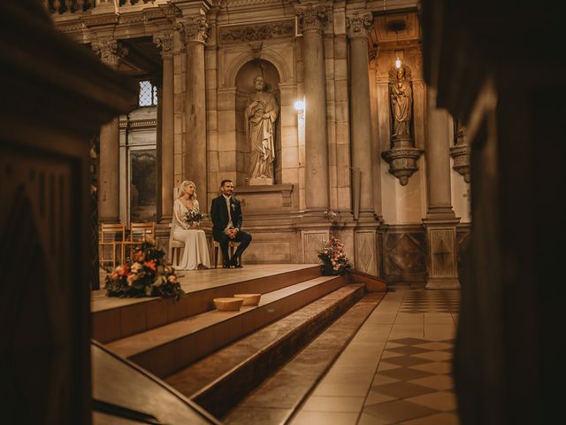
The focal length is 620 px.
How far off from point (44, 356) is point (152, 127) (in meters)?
23.6

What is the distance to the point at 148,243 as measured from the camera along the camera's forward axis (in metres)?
5.58

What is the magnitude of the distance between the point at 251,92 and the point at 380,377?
1140 centimetres

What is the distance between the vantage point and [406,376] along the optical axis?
518 centimetres

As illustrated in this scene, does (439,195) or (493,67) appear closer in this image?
(493,67)

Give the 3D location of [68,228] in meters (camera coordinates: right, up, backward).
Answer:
(-0.53, -0.04, -1.55)

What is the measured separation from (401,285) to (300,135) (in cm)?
446

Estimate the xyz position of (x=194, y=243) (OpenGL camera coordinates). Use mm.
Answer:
(-1564, -552, -10969)

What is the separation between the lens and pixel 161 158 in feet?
56.2

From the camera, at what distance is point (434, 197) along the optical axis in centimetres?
1440

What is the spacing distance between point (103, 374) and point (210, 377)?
1500 millimetres

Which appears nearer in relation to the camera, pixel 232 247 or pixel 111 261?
pixel 232 247

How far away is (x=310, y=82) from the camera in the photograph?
13.9 meters

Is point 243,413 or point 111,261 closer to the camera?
point 243,413

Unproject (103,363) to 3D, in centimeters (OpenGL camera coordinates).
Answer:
(-80, -67, -279)

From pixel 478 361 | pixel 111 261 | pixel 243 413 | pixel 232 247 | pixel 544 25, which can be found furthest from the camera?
pixel 111 261

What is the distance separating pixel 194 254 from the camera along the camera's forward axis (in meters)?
11.0

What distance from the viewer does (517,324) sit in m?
1.03

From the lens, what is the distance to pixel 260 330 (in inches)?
247

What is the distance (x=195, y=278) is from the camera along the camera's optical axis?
851 cm

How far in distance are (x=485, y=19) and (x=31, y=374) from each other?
120 centimetres

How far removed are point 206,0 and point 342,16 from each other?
3.20 m

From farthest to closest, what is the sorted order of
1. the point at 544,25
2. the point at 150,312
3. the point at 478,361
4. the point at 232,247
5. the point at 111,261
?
the point at 111,261 → the point at 232,247 → the point at 150,312 → the point at 478,361 → the point at 544,25
